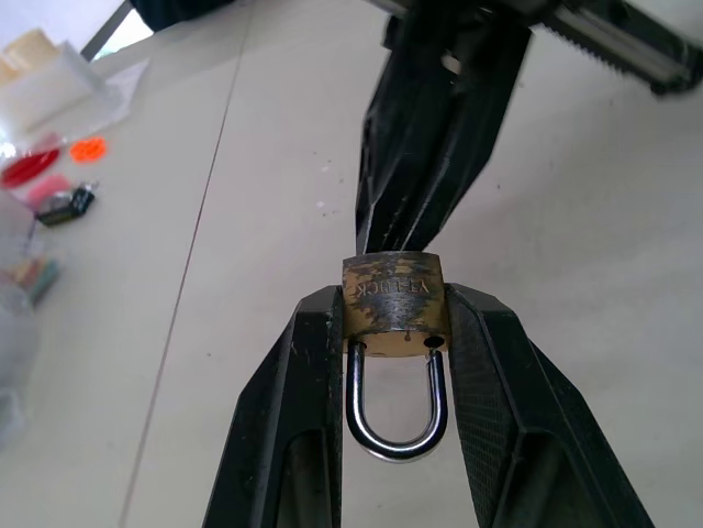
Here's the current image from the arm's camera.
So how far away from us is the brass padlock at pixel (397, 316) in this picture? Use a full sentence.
The distance from the camera to the brass padlock at pixel (397, 316) is 91 millimeters.
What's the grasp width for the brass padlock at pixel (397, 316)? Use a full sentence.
The brass padlock at pixel (397, 316) measures 22 millimeters across.
